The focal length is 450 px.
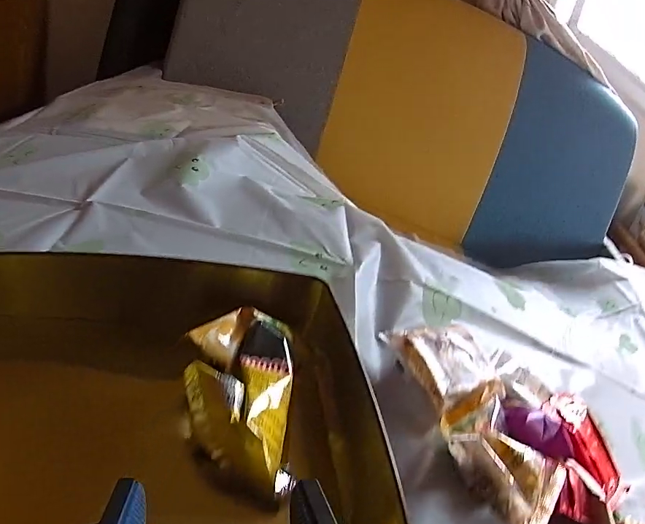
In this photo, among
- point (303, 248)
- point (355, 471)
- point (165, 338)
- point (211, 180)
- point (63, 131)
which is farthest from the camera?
point (63, 131)

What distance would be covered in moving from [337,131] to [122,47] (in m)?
0.549

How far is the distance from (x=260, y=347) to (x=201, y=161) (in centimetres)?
27.7

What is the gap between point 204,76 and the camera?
2.973ft

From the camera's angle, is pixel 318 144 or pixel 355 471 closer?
pixel 355 471

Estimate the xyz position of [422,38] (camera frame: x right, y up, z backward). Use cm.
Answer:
(23.5, 48.7, -87.2)

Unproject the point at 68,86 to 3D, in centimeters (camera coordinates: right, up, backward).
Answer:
(-73.5, 60.0, -117.9)

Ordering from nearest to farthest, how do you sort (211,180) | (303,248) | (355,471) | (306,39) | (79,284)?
(355,471) < (79,284) < (303,248) < (211,180) < (306,39)

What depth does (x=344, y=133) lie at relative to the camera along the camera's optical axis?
37.26 inches

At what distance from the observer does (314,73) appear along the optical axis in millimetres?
904

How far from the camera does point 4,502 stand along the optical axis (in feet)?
0.479

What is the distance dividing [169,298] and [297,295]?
79 millimetres

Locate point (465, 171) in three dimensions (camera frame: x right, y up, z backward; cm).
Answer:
(32.2, 21.0, -96.2)

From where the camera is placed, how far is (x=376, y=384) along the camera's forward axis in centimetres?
29.6

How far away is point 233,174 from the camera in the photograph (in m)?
0.469

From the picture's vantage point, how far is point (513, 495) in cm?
22.5

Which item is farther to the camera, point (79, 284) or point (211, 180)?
point (211, 180)

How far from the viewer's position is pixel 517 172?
952mm

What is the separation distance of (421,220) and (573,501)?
0.798m

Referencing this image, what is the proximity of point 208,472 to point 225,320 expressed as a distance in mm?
83

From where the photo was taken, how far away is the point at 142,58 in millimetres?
949

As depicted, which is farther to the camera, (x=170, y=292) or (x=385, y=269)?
(x=385, y=269)

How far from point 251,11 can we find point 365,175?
435 millimetres
